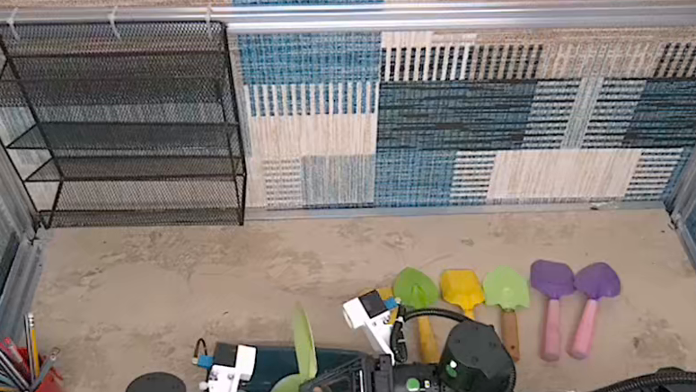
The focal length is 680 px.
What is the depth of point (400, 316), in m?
0.805
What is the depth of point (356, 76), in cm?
106.7
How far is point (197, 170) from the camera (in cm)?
118.3
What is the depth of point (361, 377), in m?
0.753
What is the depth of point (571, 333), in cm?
105.2
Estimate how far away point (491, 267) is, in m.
1.139
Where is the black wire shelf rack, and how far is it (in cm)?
(97, 121), 111.0 cm
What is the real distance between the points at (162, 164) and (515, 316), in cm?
64.3
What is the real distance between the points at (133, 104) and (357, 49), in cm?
37.1
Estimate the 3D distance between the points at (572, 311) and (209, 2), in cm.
72.1
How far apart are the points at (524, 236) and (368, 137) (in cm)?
32.6
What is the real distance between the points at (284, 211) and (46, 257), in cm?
42.9
